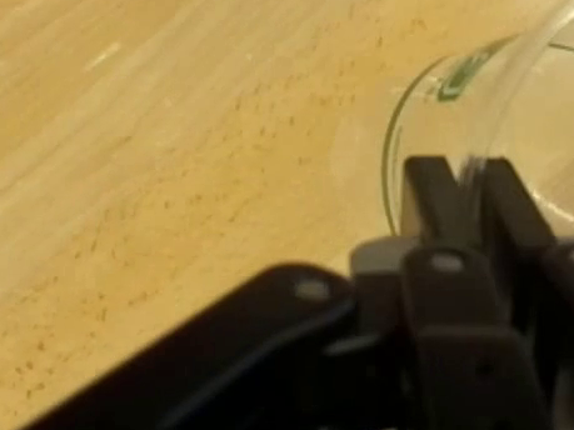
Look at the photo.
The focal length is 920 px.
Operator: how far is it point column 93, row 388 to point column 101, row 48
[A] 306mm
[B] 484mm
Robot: [A] 306mm
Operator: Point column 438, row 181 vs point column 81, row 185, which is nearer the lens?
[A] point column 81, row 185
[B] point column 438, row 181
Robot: [B] point column 438, row 181
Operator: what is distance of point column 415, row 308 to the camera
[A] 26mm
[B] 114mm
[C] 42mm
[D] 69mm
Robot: [B] 114mm
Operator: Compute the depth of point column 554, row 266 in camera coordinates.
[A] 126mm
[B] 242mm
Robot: [A] 126mm
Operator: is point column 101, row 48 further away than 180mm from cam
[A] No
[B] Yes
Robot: [B] Yes
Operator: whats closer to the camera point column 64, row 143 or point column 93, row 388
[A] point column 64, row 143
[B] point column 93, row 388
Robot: [B] point column 93, row 388
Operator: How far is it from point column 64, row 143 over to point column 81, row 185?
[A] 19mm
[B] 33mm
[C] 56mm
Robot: [A] 19mm
